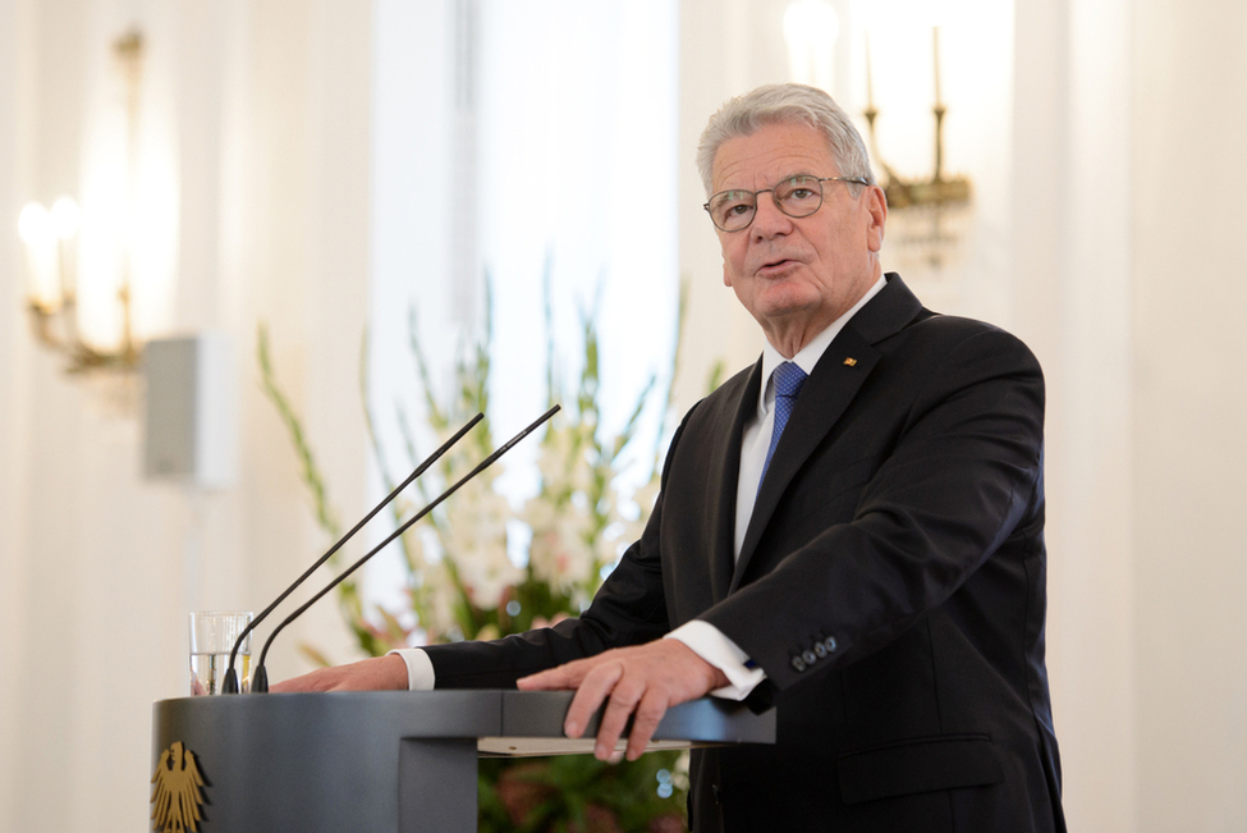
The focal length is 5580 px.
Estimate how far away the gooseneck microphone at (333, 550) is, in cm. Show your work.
Opposite edges: (476, 414), (228, 693)
Physical size parallel to the image plane ~ 36.3 cm
Size in pixels = sqrt((476 - 228)**2 + (693 - 414)**2) = 373 px
Distance from the camera = focal length * physical size / size in pixels = 5580 * 36.3 / 373 = 543.0 cm
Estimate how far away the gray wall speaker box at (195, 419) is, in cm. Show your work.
Opposite edges: (203, 332), (202, 488)
Physical size parallel to the image plane ~ 24.0 cm
Size in pixels = sqrt((203 - 202)**2 + (488 - 332)**2) = 156 px
Distance from the camera = focal length * physical size / size in pixels = 5580 * 24.0 / 156 = 858.5 cm
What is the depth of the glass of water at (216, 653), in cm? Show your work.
Opposite edges: (218, 611), (218, 694)
Physical size parallel to the image plane ~ 8.2 cm
Size in pixels = 694 - 611 = 83 px
Distance from the camera = focal length * physical size / size in pixels = 5580 * 8.2 / 83 = 551.3 cm
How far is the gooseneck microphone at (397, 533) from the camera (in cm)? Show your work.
Opposite edges: (254, 692), (546, 411)
Physical size parallel to the image plane ~ 39.5 cm
Size in pixels = sqrt((546 - 254)**2 + (692 - 411)**2) = 405 px
Distance from the camera = focal length * physical size / size in pixels = 5580 * 39.5 / 405 = 544.2 cm
